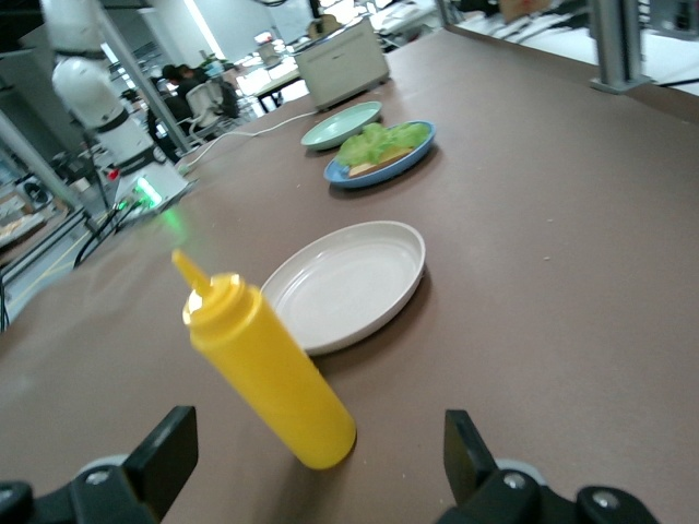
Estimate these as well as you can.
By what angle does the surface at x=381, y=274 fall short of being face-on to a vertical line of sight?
2 degrees.
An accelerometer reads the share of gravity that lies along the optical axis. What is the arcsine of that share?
29 degrees.
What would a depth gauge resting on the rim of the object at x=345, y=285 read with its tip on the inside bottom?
2.2 cm.
